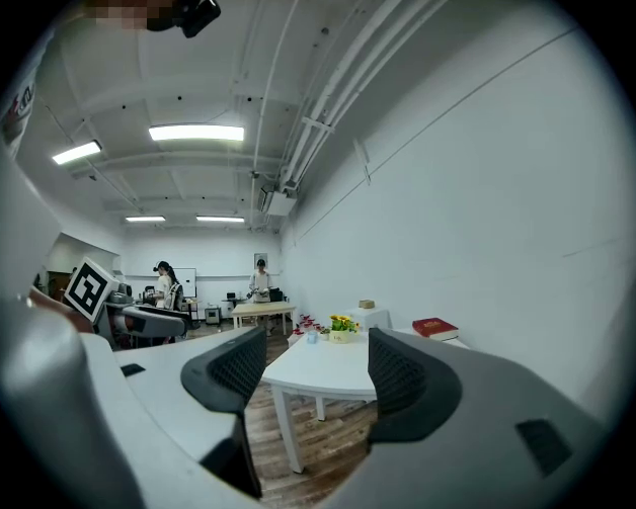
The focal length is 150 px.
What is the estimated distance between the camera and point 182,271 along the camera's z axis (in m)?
3.967

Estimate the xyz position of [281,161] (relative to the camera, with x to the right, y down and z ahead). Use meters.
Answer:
(-0.686, -1.752, 2.582)

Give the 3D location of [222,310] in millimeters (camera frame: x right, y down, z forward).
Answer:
(-3105, 1822, 4355)

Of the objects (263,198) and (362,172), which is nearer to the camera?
(362,172)

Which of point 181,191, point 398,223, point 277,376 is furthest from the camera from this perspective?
point 181,191

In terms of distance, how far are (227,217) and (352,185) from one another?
3354 millimetres

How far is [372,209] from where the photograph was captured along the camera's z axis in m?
1.496

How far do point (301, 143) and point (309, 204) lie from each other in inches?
57.09

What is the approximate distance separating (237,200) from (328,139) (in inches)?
115.10

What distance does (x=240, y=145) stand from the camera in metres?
2.279

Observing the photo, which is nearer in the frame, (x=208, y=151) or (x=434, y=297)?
(x=434, y=297)

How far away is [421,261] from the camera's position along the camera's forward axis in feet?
3.364

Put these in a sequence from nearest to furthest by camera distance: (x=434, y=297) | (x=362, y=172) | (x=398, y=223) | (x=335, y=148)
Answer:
(x=434, y=297), (x=398, y=223), (x=362, y=172), (x=335, y=148)

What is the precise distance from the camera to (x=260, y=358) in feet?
0.259

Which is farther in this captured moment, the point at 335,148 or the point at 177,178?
the point at 177,178

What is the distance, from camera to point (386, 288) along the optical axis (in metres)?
1.332

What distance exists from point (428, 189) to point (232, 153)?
3111 millimetres

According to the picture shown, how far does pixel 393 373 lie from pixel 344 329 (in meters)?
0.915

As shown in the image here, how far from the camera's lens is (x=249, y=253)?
512.0cm

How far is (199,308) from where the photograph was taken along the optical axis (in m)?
4.033

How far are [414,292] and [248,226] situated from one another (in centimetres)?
522.1

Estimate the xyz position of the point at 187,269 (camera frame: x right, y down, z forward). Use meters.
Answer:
(-4.205, 0.497, 4.063)

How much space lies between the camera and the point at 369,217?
60.72 inches
